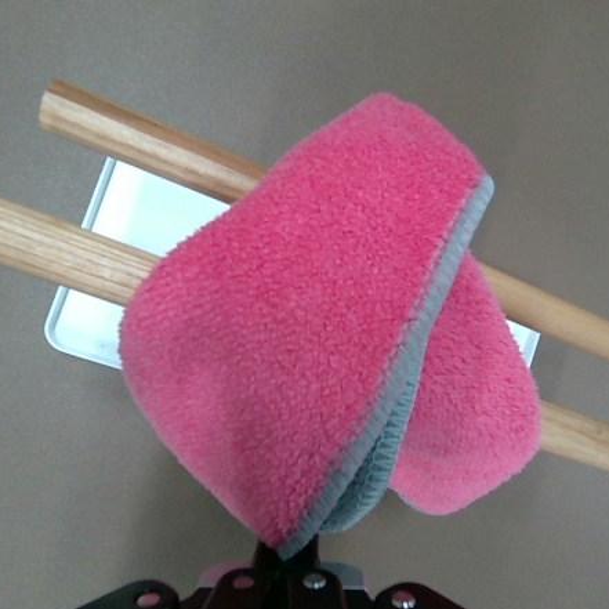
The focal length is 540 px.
To fit around the fluffy cloth at (279, 358), the fingers should spread 3.7 in.
Comparing the small white tray at (137, 207) and the fluffy cloth at (279, 358), the more distant object is the small white tray.
The straight-line distance between the fluffy cloth at (279, 358) and the small white tray at (137, 207) is 6.4 in.
